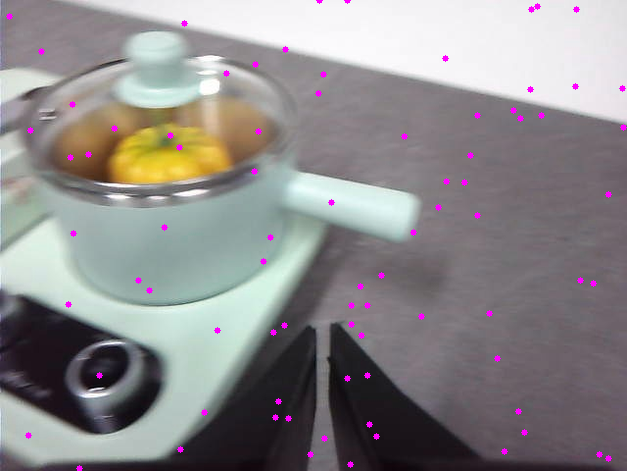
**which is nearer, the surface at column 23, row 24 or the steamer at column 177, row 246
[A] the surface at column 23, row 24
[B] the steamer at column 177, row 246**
[B] the steamer at column 177, row 246

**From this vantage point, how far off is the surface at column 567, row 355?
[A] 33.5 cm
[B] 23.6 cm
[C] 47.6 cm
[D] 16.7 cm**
[A] 33.5 cm

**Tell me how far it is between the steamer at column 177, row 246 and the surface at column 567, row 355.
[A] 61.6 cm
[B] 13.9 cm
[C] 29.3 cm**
[C] 29.3 cm

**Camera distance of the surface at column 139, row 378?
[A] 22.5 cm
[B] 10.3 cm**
[A] 22.5 cm

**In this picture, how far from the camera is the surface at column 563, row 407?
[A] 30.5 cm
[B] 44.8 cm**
[A] 30.5 cm

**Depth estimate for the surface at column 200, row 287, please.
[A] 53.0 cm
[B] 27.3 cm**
[B] 27.3 cm

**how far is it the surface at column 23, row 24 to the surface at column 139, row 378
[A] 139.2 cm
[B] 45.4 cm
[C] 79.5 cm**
[C] 79.5 cm

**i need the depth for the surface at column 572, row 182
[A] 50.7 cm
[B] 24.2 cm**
[A] 50.7 cm

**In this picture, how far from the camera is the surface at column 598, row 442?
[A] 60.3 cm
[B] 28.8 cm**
[B] 28.8 cm

